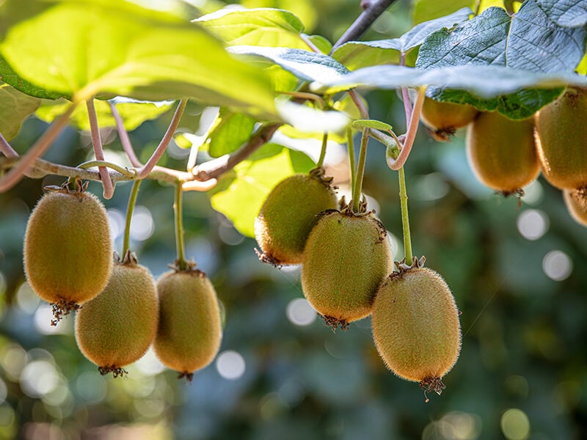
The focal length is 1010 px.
> The large green leaf at <103, 112> is it farther from camera than the fruit stalk at <405, 216>? Return a boolean.
True
> If you measured straight from the hanging kiwi at <67, 248> to the thin stem at <99, 149> with a ruler, what would you get?
0.053 metres.
> What is the direct line distance between the green leaf at <394, 45> and the large green leaf at <103, 112>?
0.211 metres.
> Any idea how far the point at <186, 51> is from the fruit stalk at <405, 216>?
0.181 metres.
> Could you estimate how far the green leaf at <394, 45> is from the camera?
0.525 metres.
